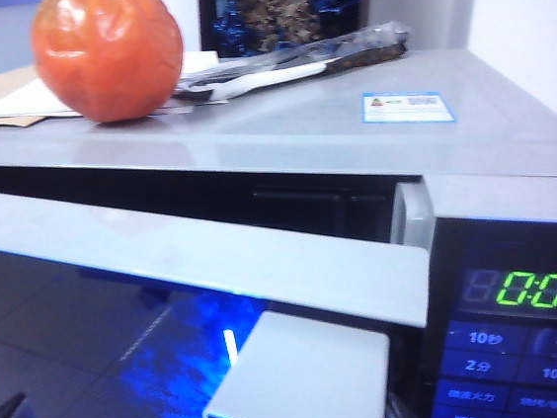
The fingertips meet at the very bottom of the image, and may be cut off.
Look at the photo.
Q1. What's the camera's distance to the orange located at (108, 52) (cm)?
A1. approximately 21.7 cm

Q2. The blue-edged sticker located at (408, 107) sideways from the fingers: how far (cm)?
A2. 10.1 cm right

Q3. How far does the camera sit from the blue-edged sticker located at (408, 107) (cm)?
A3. approximately 26.8 cm

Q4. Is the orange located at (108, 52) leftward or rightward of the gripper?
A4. left

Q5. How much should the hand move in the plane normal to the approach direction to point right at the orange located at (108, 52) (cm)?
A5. 6.1 cm left, 3.8 cm up

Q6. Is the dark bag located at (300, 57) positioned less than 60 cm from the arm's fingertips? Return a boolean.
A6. true

